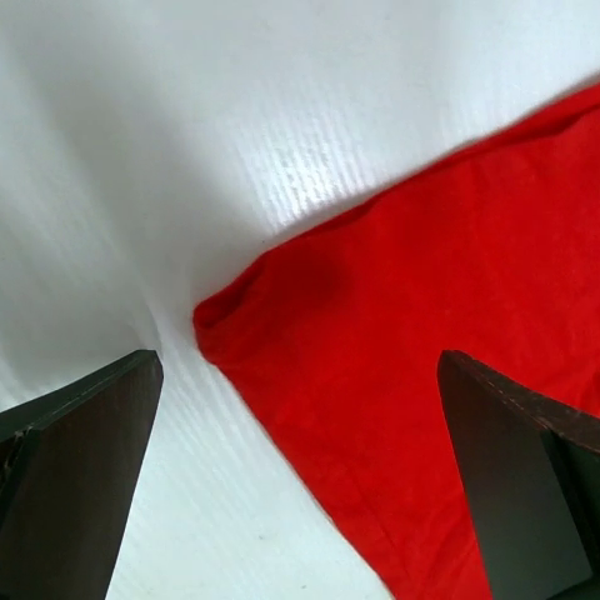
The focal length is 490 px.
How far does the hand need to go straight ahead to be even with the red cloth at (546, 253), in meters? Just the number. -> 0.065
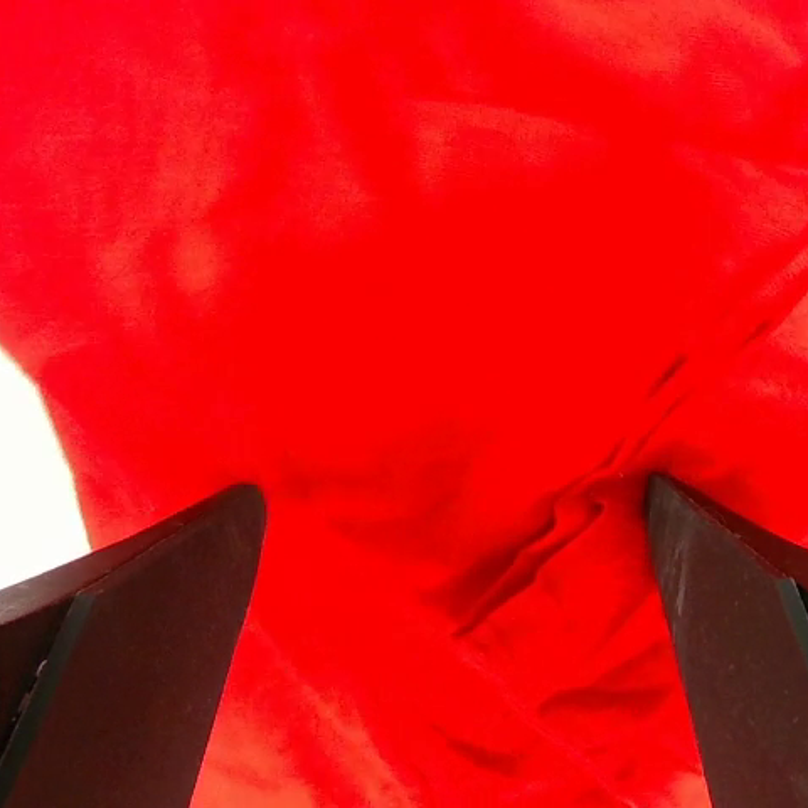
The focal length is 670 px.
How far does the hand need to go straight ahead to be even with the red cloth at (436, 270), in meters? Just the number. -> 0.029
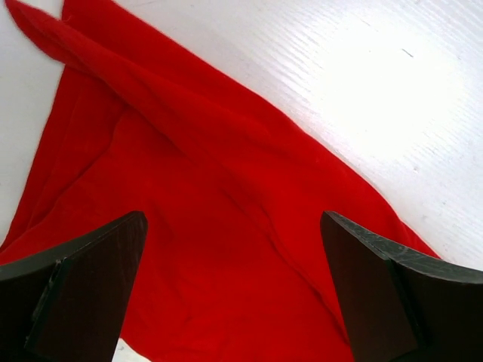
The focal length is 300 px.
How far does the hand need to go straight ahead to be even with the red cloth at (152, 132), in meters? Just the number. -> 0.068
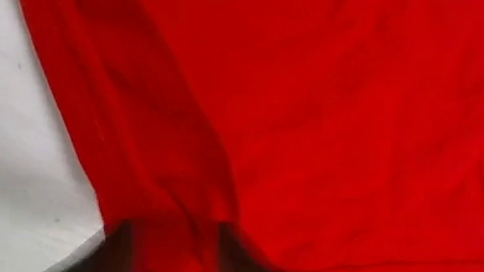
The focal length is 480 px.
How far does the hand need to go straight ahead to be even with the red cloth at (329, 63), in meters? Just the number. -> 0.056
